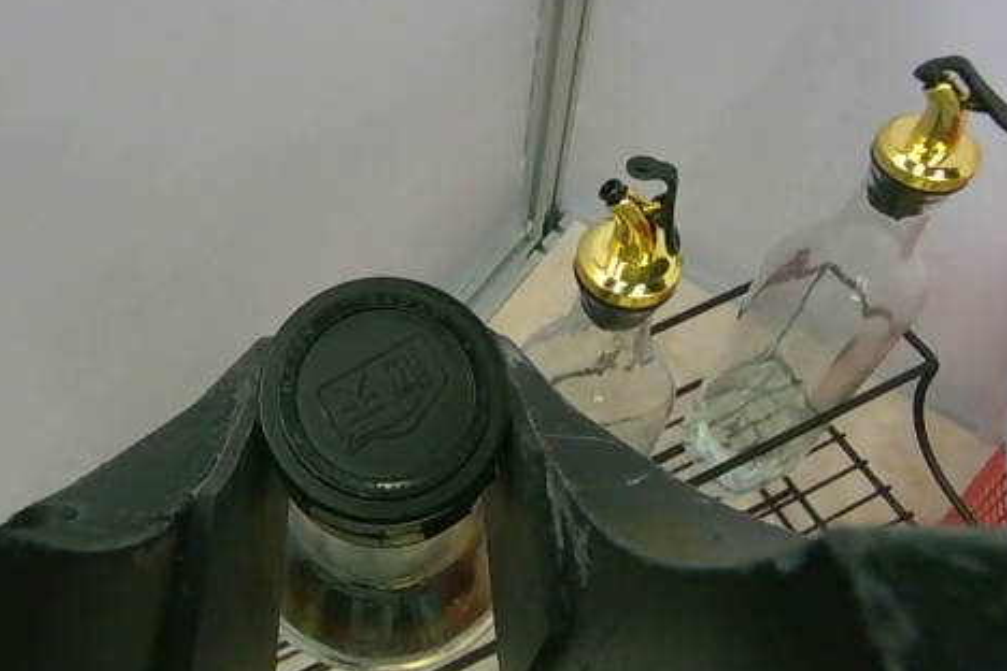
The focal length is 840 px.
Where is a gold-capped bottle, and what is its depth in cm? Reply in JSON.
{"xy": [838, 291], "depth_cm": 35.4}
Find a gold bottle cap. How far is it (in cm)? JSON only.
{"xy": [924, 151], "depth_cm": 30.2}
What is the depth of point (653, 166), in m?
0.254
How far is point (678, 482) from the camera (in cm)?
8.2
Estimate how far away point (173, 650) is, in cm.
6.5
